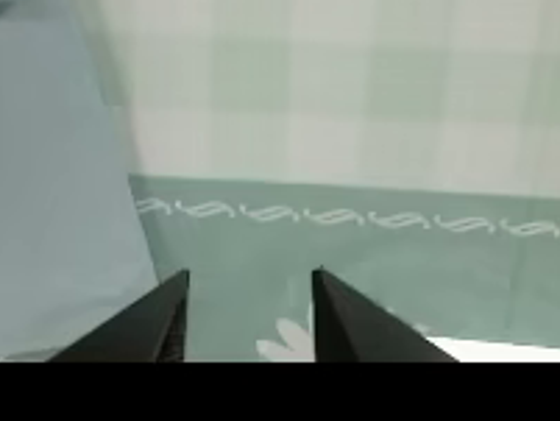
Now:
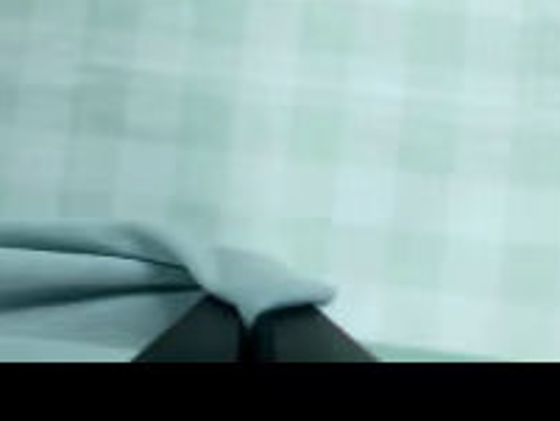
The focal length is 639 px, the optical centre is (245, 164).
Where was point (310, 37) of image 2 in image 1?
out of view
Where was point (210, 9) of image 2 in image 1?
out of view
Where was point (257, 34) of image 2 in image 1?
out of view
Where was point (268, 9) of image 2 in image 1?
out of view
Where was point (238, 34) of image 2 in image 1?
out of view
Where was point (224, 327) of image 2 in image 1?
on the gripper
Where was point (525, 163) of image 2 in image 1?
out of view
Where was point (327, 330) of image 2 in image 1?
on the gripper
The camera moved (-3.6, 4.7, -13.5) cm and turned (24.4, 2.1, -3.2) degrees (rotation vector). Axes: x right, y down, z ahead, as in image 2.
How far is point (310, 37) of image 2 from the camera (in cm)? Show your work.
In image 1: out of view, so can't triangulate
Depth ≈ 42.1 cm
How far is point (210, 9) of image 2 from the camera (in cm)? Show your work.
In image 1: out of view, so can't triangulate
Depth ≈ 42.2 cm
